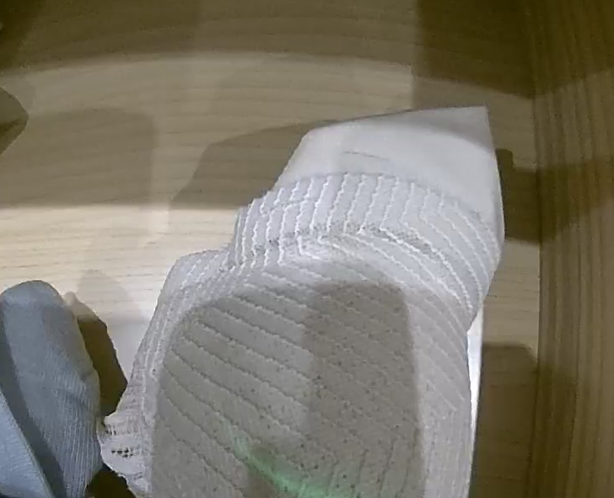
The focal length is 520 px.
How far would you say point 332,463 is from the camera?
7.4 cm

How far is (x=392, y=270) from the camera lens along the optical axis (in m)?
0.089

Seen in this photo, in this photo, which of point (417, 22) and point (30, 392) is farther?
point (417, 22)

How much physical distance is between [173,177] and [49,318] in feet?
0.195

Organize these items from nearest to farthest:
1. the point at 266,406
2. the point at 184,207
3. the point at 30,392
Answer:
the point at 266,406
the point at 30,392
the point at 184,207

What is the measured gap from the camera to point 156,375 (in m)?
0.089

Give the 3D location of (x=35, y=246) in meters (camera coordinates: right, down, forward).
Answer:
(-0.087, -0.005, 0.152)

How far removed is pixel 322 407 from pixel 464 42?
0.497 feet

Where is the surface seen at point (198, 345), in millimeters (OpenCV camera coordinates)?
(-19, 16, 87)

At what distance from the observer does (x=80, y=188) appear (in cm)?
15.7

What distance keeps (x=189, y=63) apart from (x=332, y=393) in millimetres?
133

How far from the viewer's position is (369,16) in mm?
176

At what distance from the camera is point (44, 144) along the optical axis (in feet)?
0.529

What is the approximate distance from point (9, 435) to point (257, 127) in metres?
0.114

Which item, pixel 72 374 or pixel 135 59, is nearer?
pixel 72 374

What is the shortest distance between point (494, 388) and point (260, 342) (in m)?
0.095

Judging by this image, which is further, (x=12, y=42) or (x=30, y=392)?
(x=12, y=42)

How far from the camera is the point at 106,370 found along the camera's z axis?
142mm

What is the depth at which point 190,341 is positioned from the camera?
0.288 ft

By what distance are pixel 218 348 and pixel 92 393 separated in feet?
0.177

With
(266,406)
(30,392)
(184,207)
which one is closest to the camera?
(266,406)

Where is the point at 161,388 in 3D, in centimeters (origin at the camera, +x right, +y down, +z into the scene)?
(-2.6, 2.4, 8.7)

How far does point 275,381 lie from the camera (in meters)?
0.080
